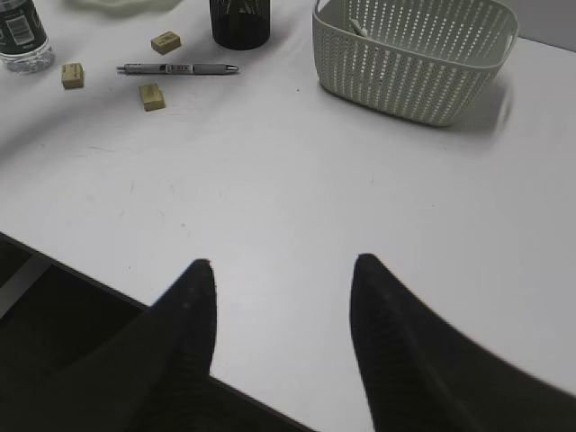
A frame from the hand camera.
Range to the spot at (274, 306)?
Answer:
356mm
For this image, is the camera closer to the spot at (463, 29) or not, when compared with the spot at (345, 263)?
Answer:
no
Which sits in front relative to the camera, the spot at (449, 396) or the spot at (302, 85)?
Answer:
the spot at (449, 396)
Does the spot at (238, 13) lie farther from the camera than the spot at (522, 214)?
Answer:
yes
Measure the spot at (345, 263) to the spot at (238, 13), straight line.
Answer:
342mm
